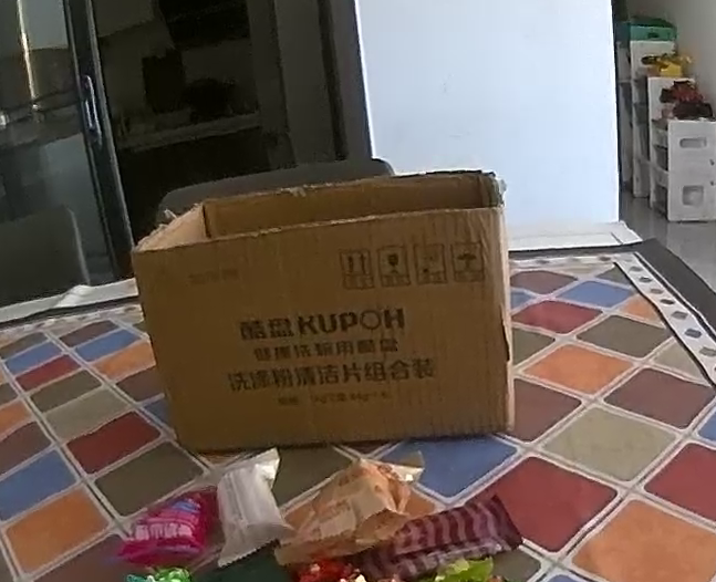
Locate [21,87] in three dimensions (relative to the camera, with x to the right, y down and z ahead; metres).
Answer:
(-0.988, -0.640, 1.787)

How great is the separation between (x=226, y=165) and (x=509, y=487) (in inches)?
135.27

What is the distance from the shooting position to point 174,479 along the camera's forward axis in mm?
438

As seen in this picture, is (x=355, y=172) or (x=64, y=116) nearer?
(x=355, y=172)

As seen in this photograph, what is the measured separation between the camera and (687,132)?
11.006 ft

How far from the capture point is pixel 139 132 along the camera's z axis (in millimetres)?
3709

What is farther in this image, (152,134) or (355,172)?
(152,134)

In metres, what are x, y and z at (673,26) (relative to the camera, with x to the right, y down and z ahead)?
(1.870, -1.760, 3.743)

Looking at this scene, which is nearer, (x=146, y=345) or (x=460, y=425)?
(x=460, y=425)

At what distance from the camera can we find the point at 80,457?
1.607ft

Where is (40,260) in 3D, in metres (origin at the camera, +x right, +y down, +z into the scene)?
(-0.551, -0.075, 1.102)

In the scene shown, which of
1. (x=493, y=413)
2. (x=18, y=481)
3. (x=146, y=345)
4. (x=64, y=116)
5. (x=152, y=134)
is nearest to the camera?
(x=493, y=413)

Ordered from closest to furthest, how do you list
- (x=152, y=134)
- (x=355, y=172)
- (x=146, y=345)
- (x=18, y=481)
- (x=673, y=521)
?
(x=673, y=521), (x=18, y=481), (x=146, y=345), (x=355, y=172), (x=152, y=134)

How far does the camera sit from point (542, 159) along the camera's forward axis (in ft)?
5.266

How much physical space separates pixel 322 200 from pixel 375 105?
113.1cm

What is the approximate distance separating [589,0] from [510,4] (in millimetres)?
187

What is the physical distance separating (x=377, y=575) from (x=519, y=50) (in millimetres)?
1454

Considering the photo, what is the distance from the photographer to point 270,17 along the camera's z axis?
177.3 centimetres

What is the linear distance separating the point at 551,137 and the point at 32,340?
1247 mm

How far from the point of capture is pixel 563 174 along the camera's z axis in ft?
5.293

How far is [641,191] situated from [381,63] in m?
2.778

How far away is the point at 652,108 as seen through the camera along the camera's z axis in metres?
3.633

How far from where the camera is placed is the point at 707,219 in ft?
11.475
